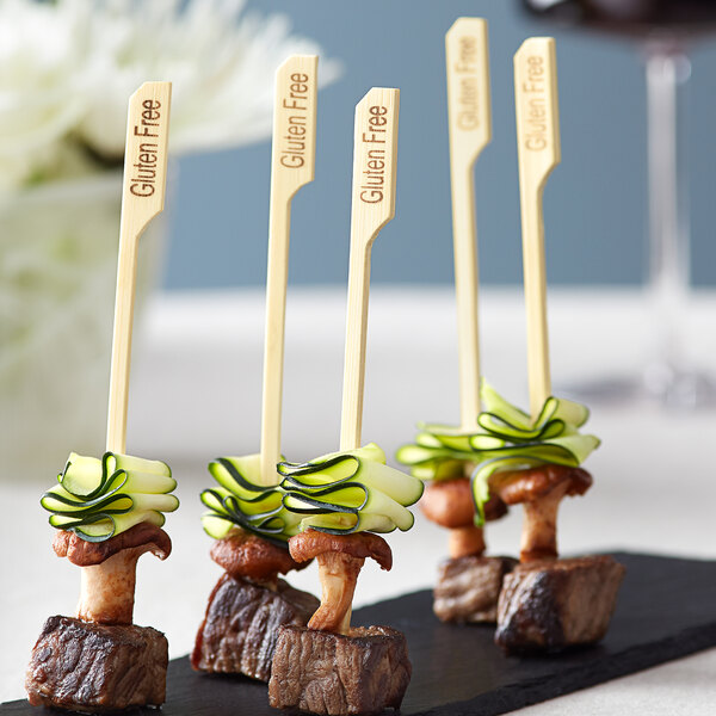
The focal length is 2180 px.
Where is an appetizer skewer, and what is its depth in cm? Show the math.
Location: (111, 488)
Endpoints: (92, 708), (149, 82)
Span in pixels = sqrt((149 - 92)^2 + (708 - 82)^2) = 629 px
Actual span: about 12.3 cm
Distance from the camera = focal length * actual span / span in pixels = 2180 * 12.3 / 629 = 42.6 cm
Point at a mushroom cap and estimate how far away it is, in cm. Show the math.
Location: (112, 544)
Endpoints: (54, 549), (170, 539)
Span in pixels = sqrt((170 - 54)^2 + (549 - 539)^2) = 116 px
Actual span: about 2.3 cm
Distance from the camera = focal length * actual span / span in pixels = 2180 * 2.3 / 116 = 43.2 cm
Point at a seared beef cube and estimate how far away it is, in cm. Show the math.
Location: (97, 666)
Endpoints: (28, 667), (166, 666)
Span in pixels = sqrt((166 - 28)^2 + (667 - 666)^2) = 138 px
Actual span: about 2.7 cm
Distance from the camera = focal length * actual span / span in pixels = 2180 * 2.7 / 138 = 42.7 cm
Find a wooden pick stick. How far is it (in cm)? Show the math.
Location: (282, 195)
Endpoints: (264, 481), (300, 55)
Span in pixels = sqrt((300 - 264)^2 + (481 - 55)^2) = 428 px
Actual span: about 8.7 cm
Distance from the camera = focal length * actual span / span in pixels = 2180 * 8.7 / 428 = 44.3 cm
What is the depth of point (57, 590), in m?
0.556
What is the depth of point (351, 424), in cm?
43.7
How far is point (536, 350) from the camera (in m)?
0.481
